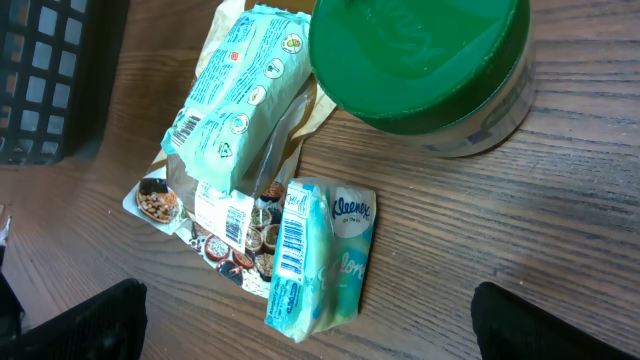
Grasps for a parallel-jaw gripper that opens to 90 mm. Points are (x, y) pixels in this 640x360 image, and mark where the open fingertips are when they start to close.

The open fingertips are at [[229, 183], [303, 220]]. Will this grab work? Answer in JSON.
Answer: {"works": false, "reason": "finger_hits_object"}

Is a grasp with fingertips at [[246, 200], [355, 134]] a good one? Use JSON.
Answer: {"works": false, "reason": "slips"}

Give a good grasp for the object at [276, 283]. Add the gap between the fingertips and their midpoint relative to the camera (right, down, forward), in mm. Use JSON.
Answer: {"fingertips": [[281, 202], [401, 220]], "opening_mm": 75, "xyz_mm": [9, 17, 173]}

